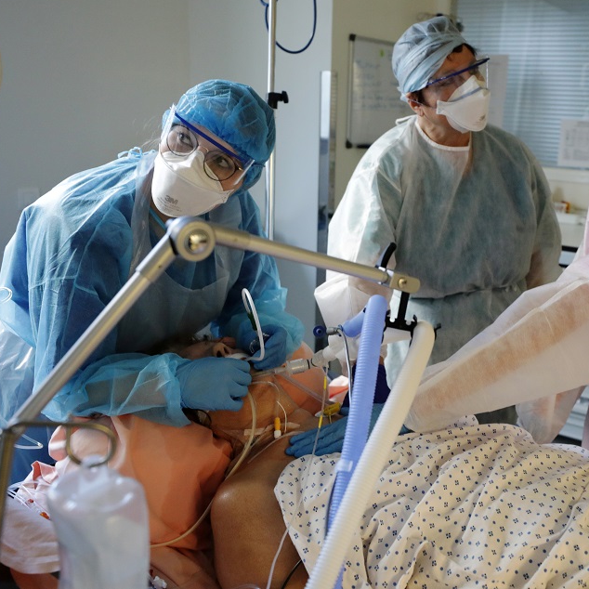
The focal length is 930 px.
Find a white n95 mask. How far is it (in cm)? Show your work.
Location: (185, 186)
Edge pixels: (152, 173), (225, 202)
Size in pixels = sqrt((225 - 152)**2 + (202 - 173)**2) = 79 px
Actual size ~ 12.9 cm
Depth = focal length * actual size / size in pixels = 930 * 12.9 / 79 = 151.9 cm
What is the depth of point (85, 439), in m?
1.478
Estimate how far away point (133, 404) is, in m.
1.479
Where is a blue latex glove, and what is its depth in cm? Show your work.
Location: (330, 436)
Edge pixels: (285, 451), (405, 427)
Size in pixels = sqrt((405 - 285)**2 + (451 - 427)**2) = 122 px
Actual size ~ 20.9 cm
Depth = focal length * actual size / size in pixels = 930 * 20.9 / 122 = 159.3 cm
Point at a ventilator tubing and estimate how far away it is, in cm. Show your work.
Location: (360, 393)
Edge pixels: (330, 527), (377, 295)
Size in pixels = sqrt((377 - 330)**2 + (527 - 295)**2) = 237 px
Actual size ~ 30.3 cm
Depth = focal length * actual size / size in pixels = 930 * 30.3 / 237 = 118.9 cm
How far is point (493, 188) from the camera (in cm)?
197.7
